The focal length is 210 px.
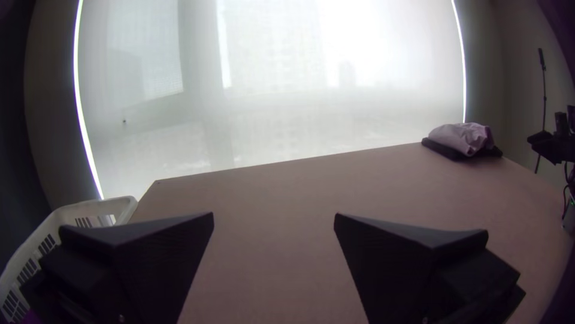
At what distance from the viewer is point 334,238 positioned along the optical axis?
255 millimetres

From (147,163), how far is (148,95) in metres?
0.24

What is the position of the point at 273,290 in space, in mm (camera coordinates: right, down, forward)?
(0, 130, 189)

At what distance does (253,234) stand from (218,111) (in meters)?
0.46

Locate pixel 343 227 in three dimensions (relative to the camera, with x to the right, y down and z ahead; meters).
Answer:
(0.035, 0.030, 0.094)

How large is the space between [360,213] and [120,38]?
0.86 m

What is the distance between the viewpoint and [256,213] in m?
0.33

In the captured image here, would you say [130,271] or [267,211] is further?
[267,211]

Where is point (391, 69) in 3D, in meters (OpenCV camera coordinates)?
(0.462, -0.375, 0.648)

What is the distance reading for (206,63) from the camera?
1.843 feet

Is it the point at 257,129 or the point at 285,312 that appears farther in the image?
the point at 257,129

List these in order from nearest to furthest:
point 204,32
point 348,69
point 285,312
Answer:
point 285,312
point 204,32
point 348,69

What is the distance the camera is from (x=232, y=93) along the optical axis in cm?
60.8

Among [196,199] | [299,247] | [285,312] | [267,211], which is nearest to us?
[285,312]

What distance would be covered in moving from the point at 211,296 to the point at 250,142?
53.5 centimetres

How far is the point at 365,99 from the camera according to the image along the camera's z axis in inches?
26.68

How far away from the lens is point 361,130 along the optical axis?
28.19 inches

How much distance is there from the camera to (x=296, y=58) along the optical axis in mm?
598

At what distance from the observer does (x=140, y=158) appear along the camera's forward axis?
62.6cm

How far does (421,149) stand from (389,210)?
38.5 centimetres

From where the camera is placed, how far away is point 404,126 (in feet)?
2.42

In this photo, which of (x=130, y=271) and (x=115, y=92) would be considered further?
(x=115, y=92)

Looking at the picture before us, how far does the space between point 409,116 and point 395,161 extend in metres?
0.43
